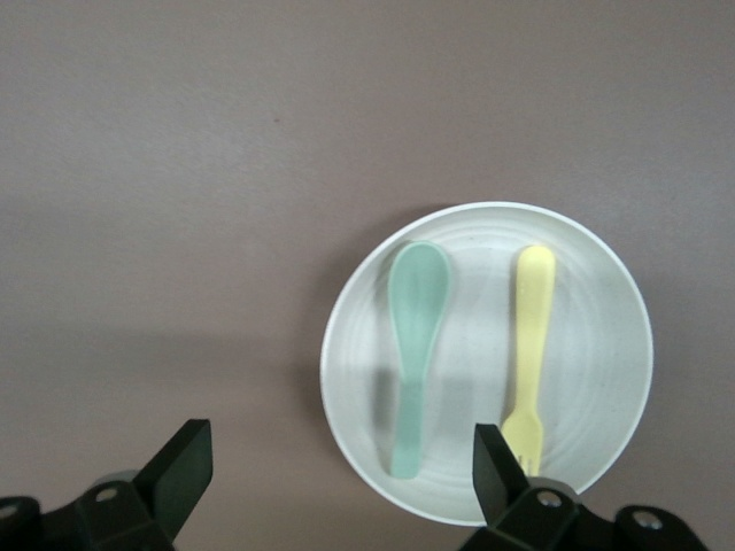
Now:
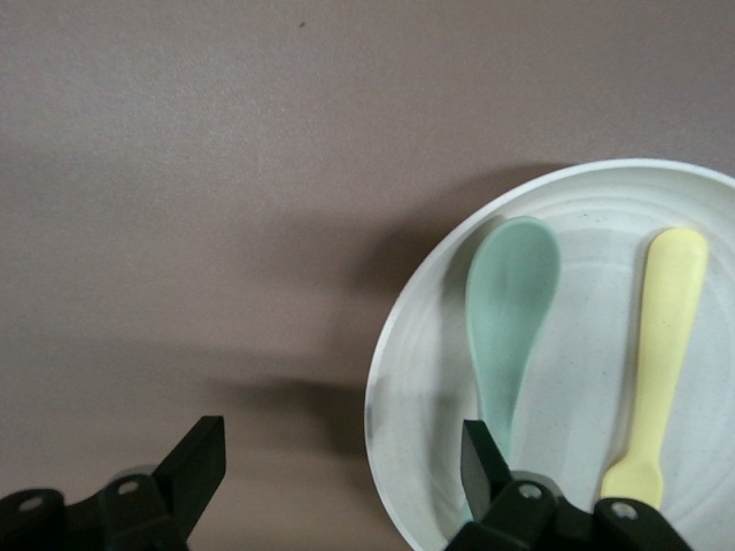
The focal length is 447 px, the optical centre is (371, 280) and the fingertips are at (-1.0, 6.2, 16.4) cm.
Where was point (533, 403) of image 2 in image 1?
[445, 372]
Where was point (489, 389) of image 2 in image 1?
[410, 363]
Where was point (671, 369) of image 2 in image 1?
[537, 346]
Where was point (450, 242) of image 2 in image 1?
[373, 258]
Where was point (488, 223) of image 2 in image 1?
[401, 245]
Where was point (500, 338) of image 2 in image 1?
[415, 326]
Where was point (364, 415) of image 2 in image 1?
[320, 383]
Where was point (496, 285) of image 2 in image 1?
[408, 289]
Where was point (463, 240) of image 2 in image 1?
[385, 257]
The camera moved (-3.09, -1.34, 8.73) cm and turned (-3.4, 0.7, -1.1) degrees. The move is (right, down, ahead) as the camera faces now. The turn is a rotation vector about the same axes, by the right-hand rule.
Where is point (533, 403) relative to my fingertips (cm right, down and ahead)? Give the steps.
In image 1: (445, 372)
Lens distortion: small
Corrected for the turn = (445, 372) rotated by (3.4, -0.7, 1.1) degrees = (437, 346)
Disparity in x = 437 − 533 = -96 px
Pixels from centre = 437 − 371 = 66 px
Depth = (focal length × move right − pixels from centre × move ahead) ÷ disparity = (447 × (-3.09) − 66 × 8.73) ÷ (-96) = (-1381.23 − 576.18) ÷ (-96) = -1957.41 ÷ (-96) = 20.4 cm
Right of the camera = (x − centre x) × depth ÷ focal length = (533 − 371) × 20.4 ÷ 447 = 7.4 cm
Down from the camera = (y − centre y) × depth ÷ focal length = (403 − 280) × 20.4 ÷ 447 = 5.6 cm
From the fingertips = (right, down, depth) − fingertips = (7.4, 5.6, 20.4) − (-1.0, 6.2, 16.4) = (8.4, -0.6, 4.0) cm
Between the fingers? no
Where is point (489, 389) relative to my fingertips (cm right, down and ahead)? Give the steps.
In image 1: (410, 363)
Lens distortion: small
Corrected for the turn = (410, 363) rotated by (3.4, -0.7, 1.1) degrees = (403, 336)
Disparity in x = 403 − 489 = -86 px
Pixels from centre = 403 − 371 = 32 px
Depth = (focal length × move right − pixels from centre × move ahead) ÷ disparity = (447 × (-3.09) − 32 × 8.73) ÷ (-86) = (-1381.23 − 279.36) ÷ (-86) = -1660.59 ÷ (-86) = 19.3 cm
Right of the camera = (x − centre x) × depth ÷ focal length = (489 − 371) × 19.3 ÷ 447 = 5.1 cm
Down from the camera = (y − centre y) × depth ÷ focal length = (389 − 280) × 19.3 ÷ 447 = 4.7 cm
From the fingertips = (right, down, depth) − fingertips = (5.1, 4.7, 19.3) − (-1.0, 6.2, 16.4) = (6.1, -1.5, 2.9) cm
Between the fingers? no
